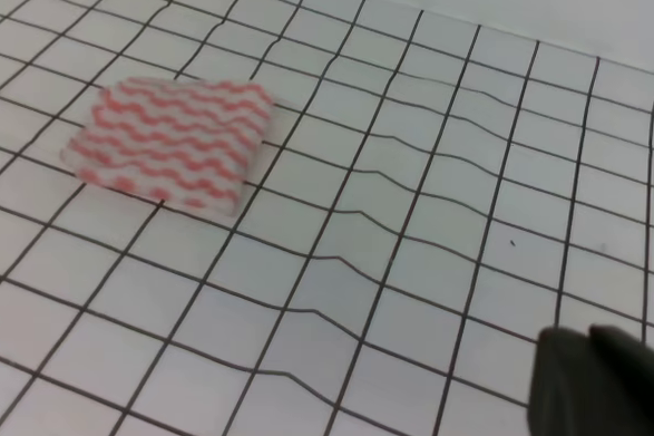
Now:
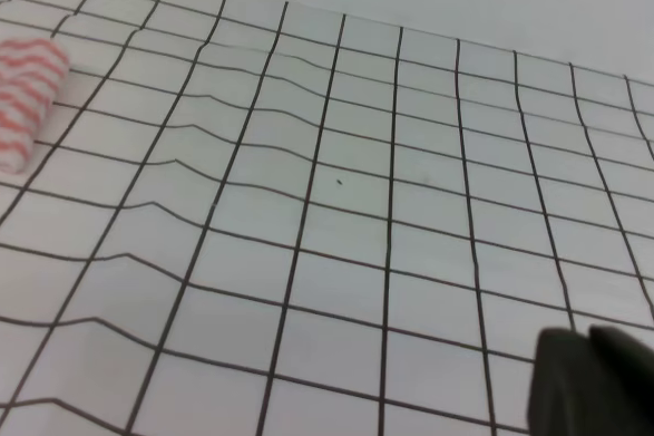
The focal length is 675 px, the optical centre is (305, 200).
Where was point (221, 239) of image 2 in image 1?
[395, 297]
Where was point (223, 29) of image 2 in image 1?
[412, 57]
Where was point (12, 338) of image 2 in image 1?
[221, 379]
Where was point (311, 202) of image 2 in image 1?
[482, 264]
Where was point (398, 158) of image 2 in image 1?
[576, 219]
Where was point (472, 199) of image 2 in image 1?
[651, 274]
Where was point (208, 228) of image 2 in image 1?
[385, 285]
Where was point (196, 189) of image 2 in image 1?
[376, 241]
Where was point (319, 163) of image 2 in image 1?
[494, 219]
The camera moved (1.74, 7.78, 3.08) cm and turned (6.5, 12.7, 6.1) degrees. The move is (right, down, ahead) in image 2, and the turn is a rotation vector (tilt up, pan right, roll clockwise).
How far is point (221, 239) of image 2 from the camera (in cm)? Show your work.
Match in image 1: (395, 297)
Lens distortion: small
Corrected for the turn = (395, 297) rotated by (-6.5, -12.7, -6.1) degrees = (259, 374)
Disparity in y = 374 - 239 = 135 px
Pixels from centre = 374 - 200 = 174 px
Depth = (focal length * move down - pixels from centre * move ahead) / disparity = (675 * 7.78 - 174 * 3.08) / 135 = (5251.5 - 535.92) / 135 = 4715.58 / 135 = 34.9 cm
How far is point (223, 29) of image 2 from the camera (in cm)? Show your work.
Match in image 1: (412, 57)
Lens distortion: small
Corrected for the turn = (412, 57) rotated by (-6.5, -12.7, -6.1) degrees = (250, 134)
Disparity in y = 134 - 29 = 105 px
Pixels from centre = 134 - 200 = -66 px
Depth = (focal length * move down - pixels from centre * move ahead) / disparity = (675 * 7.78 - (-66) * 3.08) / 105 = (5251.5 - (-203.28)) / 105 = 5454.78 / 105 = 52.0 cm
